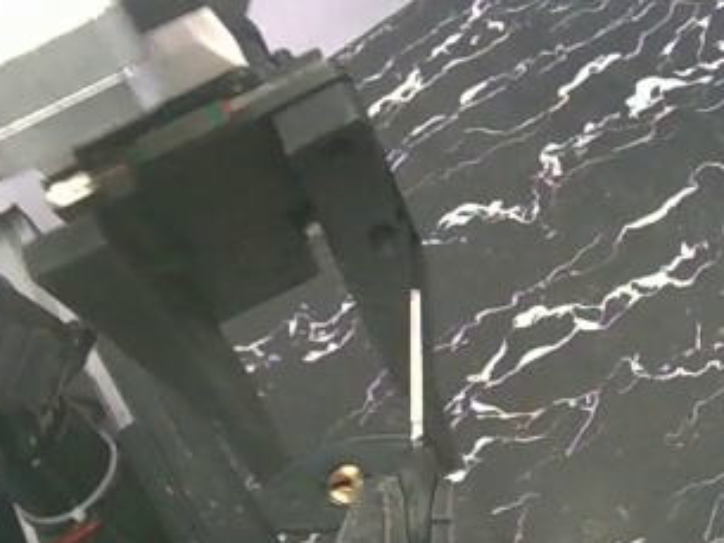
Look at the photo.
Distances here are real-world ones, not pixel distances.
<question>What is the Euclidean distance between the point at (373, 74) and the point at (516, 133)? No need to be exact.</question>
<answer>About 16 centimeters</answer>
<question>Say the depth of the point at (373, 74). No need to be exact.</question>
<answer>About 81 centimeters</answer>
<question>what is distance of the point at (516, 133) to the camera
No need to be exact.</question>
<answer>About 70 centimeters</answer>
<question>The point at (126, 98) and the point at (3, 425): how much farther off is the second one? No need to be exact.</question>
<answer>About 31 centimeters</answer>
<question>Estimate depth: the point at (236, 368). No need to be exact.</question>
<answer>About 31 centimeters</answer>
